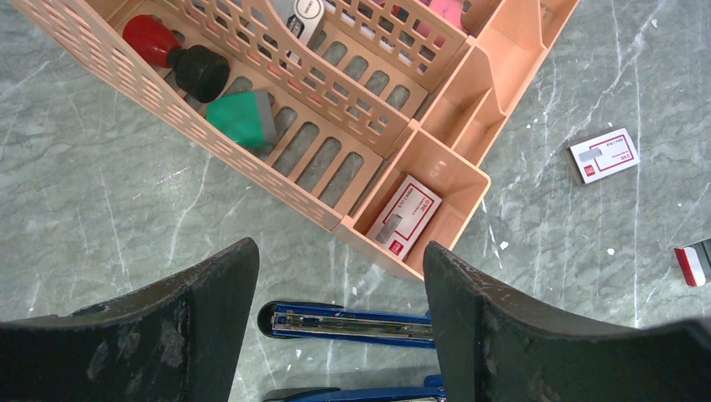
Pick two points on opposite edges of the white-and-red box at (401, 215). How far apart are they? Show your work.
True span ≈ 3.7 cm
Endpoints: (387, 205), (423, 230)
Apparent span = √((423 - 387)² + (230 - 205)²) = 44 px
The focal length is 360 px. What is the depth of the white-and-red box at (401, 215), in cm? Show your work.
Depth = focal length · true span / apparent span = 360 · 3.7 / 44 = 30.3 cm
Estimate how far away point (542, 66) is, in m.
0.369
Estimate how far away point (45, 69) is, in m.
0.298
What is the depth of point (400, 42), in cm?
30.4
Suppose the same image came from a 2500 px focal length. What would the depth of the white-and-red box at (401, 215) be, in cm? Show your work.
Depth = focal length · true span / apparent span = 2500 · 3.7 / 44 = 210.2 cm
